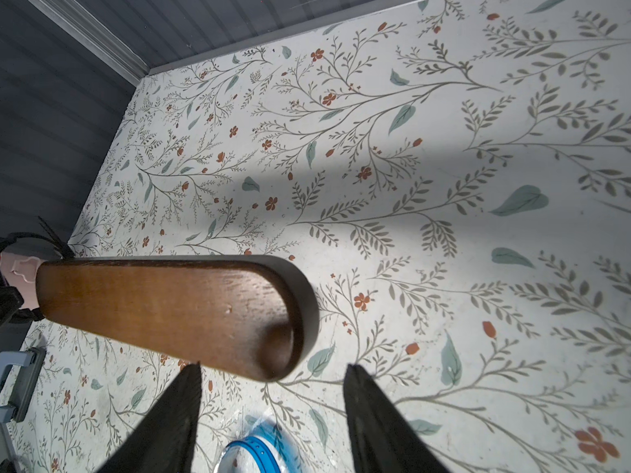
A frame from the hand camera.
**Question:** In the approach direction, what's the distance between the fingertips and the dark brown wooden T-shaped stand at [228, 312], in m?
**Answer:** Around 0.023 m.

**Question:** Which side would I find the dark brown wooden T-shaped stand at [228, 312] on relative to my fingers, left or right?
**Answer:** Left.

